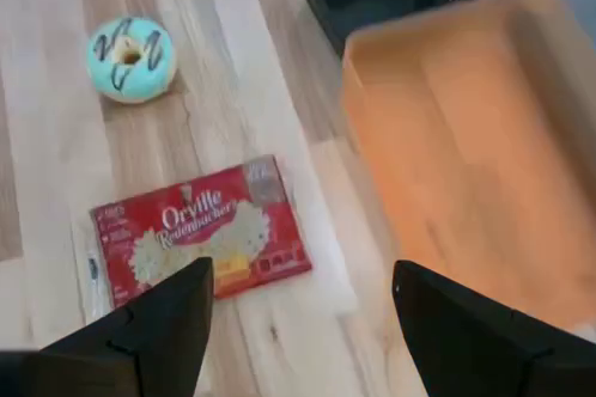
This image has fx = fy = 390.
L/R of the donut at (131,52) w.r.t. gripper: left
